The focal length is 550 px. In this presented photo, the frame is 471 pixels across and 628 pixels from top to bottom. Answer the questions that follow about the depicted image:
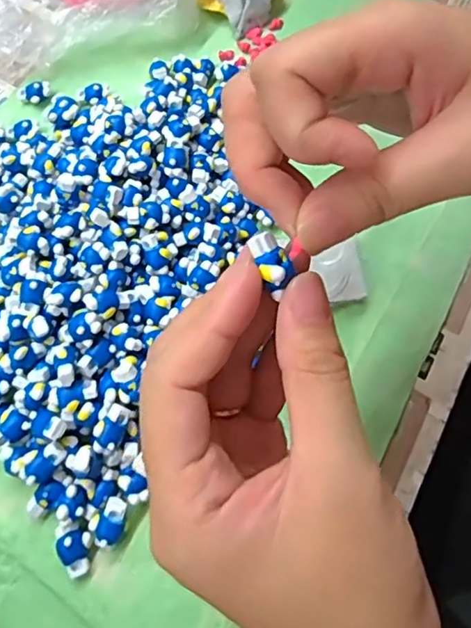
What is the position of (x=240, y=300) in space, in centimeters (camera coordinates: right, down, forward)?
(0.1, -0.7, 16.7)

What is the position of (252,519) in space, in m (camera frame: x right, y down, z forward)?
(0.004, 0.049, 0.162)

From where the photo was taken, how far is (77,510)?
0.908ft

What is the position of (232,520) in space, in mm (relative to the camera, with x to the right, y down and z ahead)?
(-1, 49, 161)

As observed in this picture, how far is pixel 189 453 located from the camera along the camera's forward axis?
0.526 feet

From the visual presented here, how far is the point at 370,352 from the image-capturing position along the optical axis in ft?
1.008

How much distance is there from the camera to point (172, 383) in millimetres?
160

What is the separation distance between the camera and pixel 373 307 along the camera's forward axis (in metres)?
0.308

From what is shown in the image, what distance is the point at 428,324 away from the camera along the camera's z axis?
0.305 metres

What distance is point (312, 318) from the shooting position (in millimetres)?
172

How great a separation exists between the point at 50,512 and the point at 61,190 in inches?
6.06

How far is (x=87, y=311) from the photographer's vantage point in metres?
0.271

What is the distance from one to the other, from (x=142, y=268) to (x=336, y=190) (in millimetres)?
156

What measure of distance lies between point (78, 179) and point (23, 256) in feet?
0.164

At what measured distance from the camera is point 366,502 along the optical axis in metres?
0.164
